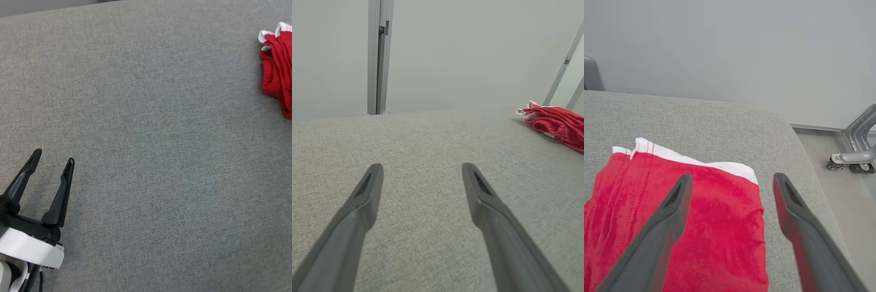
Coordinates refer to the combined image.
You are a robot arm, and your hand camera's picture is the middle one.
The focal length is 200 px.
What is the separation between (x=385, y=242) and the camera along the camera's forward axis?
137 millimetres

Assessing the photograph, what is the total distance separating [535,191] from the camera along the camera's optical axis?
0.224 meters

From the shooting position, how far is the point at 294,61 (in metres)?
0.451

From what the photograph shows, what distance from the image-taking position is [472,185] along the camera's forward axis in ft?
0.283

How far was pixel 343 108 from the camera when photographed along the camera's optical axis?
1.889ft

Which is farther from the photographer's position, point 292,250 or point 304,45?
point 304,45

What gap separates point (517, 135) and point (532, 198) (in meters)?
0.164

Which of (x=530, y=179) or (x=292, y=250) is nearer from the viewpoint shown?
(x=292, y=250)

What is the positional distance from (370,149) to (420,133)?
87 mm

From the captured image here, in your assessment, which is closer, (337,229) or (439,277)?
(337,229)

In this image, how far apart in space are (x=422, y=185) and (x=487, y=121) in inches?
10.01

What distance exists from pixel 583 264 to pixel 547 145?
217 mm

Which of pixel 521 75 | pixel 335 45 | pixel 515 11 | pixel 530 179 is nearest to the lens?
pixel 530 179

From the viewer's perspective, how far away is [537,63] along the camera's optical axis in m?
0.972

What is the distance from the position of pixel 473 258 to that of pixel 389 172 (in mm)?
112

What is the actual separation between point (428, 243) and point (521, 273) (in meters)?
0.102

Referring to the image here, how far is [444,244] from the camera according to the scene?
0.146m

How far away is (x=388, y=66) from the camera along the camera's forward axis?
23.72 inches

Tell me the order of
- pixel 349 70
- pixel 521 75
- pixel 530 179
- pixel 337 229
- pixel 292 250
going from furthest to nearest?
pixel 521 75 → pixel 349 70 → pixel 530 179 → pixel 292 250 → pixel 337 229

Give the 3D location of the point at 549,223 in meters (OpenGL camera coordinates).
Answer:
(0.105, -0.073, -0.187)

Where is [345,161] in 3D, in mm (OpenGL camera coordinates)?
(-98, -17, -205)

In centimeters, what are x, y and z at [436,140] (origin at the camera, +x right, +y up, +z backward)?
(-0.2, 0.7, -28.3)

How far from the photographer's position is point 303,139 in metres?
0.233
